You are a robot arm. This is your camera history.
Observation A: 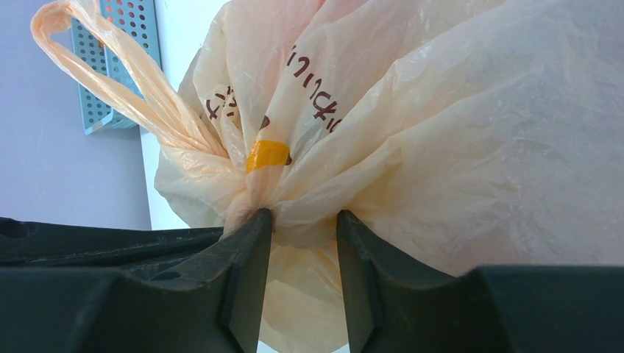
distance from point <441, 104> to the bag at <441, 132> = 11 mm.
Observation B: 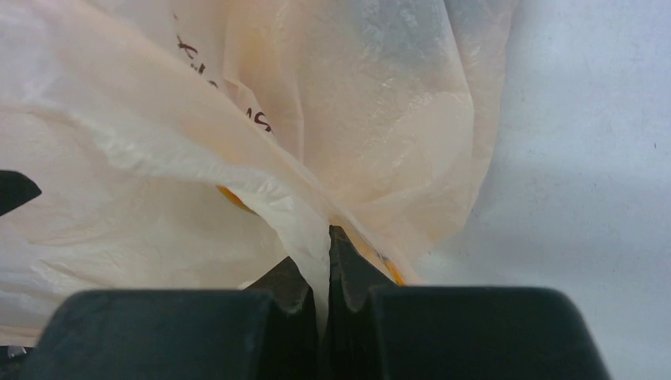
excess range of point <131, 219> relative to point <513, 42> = 86 mm.
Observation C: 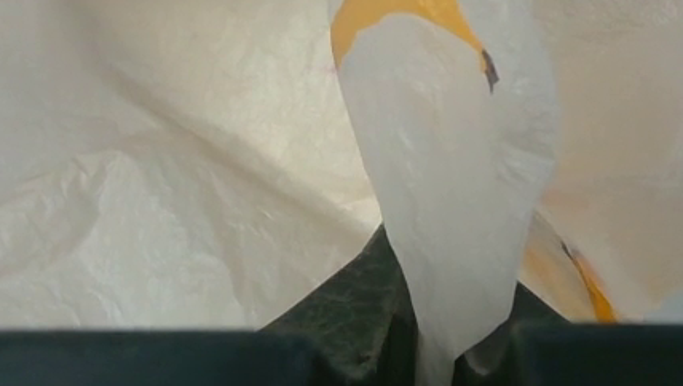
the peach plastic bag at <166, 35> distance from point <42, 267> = 117 mm.
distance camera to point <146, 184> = 300 mm.
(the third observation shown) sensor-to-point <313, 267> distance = 268 mm.
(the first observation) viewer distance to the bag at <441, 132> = 122 mm.
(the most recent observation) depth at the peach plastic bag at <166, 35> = 293 mm.
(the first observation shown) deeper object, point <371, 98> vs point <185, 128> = Point <185, 128>.
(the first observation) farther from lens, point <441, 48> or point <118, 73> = Point <118, 73>.
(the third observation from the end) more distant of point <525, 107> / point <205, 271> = Point <525, 107>.
